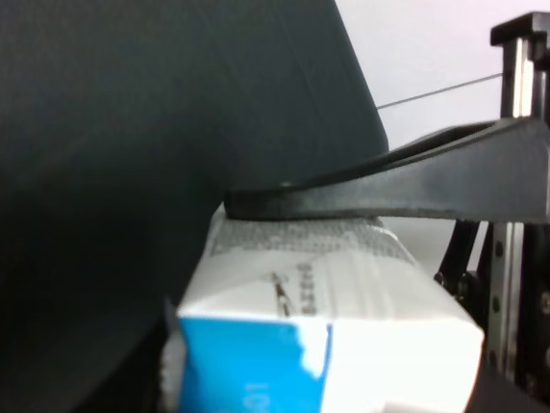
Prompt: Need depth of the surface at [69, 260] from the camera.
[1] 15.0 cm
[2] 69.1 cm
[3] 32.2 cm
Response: [3] 32.2 cm

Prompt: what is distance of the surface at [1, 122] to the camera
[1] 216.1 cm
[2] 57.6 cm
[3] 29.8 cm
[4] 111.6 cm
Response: [3] 29.8 cm

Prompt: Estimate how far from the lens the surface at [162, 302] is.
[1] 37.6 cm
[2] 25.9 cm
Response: [1] 37.6 cm

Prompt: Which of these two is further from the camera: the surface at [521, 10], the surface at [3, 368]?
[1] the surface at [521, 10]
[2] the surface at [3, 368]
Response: [1] the surface at [521, 10]

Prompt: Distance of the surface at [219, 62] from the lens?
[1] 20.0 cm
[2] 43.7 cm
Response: [2] 43.7 cm

